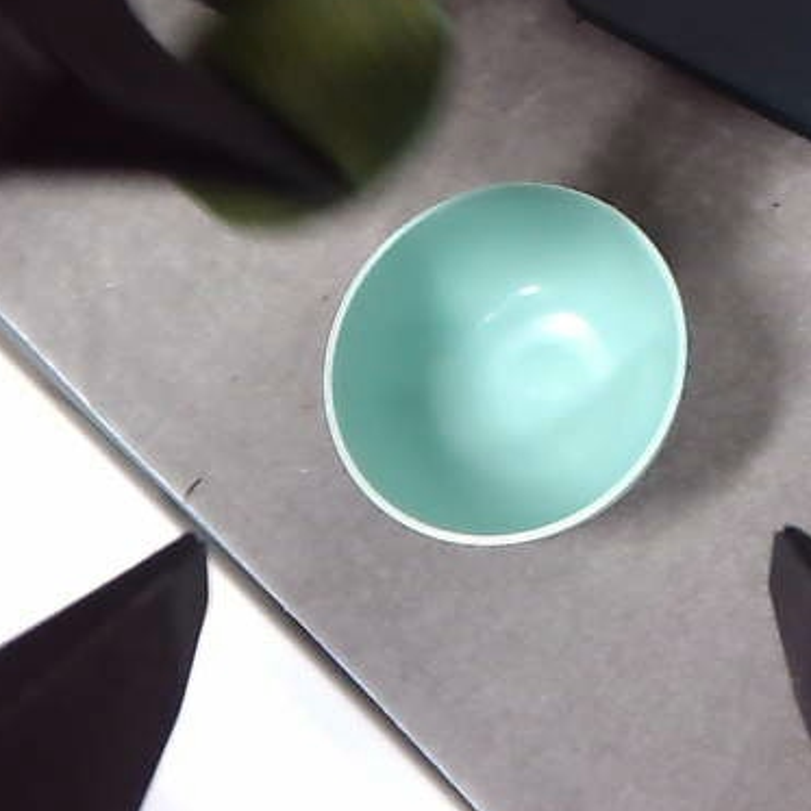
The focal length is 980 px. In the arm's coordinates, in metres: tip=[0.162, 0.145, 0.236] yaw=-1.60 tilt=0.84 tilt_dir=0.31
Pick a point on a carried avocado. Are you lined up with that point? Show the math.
Carried avocado: pixel (320, 83)
Where the gripper would land if lowered straight down: (722, 680)
Offset right in the picture ~ -0.044 m
Offset up in the picture ~ 0.099 m
Picture right, in the arm's axes = (cos(yaw), sin(yaw)) = (cos(-1.60), sin(-1.60)) = (-0.029, -1.000)
Picture up, in the arm's axes = (-sin(yaw), cos(yaw)) = (1.000, -0.029)
Move = offset right * picture right + offset up * picture up = -0.044 * (-0.029, -1.000) + 0.099 * (1.000, -0.029) = (0.100, 0.041) m
New position = tip + move = (0.162, 0.145) + (0.100, 0.041) = (0.262, 0.186) m
Length of the move = sqrt(0.100**2 + 0.041**2) = 0.108 m
Lined up (within 0.02 m)? 0.108 >= 0.02, so no
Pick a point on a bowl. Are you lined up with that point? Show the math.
Bowl: pixel (505, 359)
Where the gripper would land if lowered straight down: (722, 680)
Offset right in the picture ~ -0.068 m
Offset up in the picture ~ 0.112 m
Picture right, in the arm's axes = (cos(yaw), sin(yaw)) = (cos(-1.60), sin(-1.60)) = (-0.029, -1.000)
Picture up, in the arm's axes = (-sin(yaw), cos(yaw)) = (1.000, -0.029)
Move = offset right * picture right + offset up * picture up = -0.068 * (-0.029, -1.000) + 0.112 * (1.000, -0.029) = (0.114, 0.065) m
New position = tip + move = (0.162, 0.145) + (0.114, 0.065) = (0.276, 0.210) m
Length of the move = sqrt(0.114**2 + 0.065**2) = 0.131 m
Lined up (within 0.02 m)? 0.131 >= 0.02, so no
